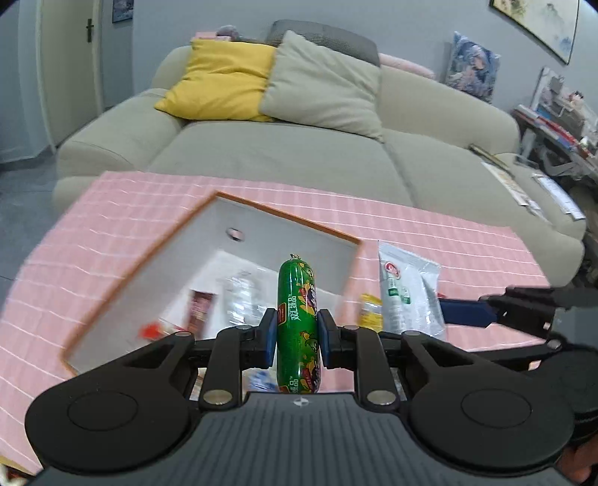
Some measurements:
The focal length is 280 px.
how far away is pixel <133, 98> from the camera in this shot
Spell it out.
seven hundred seventy-nine millimetres
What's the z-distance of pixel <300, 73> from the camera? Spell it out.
eight hundred ten millimetres
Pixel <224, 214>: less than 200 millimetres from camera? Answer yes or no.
no
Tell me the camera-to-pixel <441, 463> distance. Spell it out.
thirty-seven millimetres
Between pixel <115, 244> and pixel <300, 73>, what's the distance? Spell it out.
seven hundred eighty-four millimetres
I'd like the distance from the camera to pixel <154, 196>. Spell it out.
five hundred six millimetres
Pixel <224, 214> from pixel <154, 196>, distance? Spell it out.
two hundred thirty-eight millimetres
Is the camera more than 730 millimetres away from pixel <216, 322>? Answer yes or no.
no
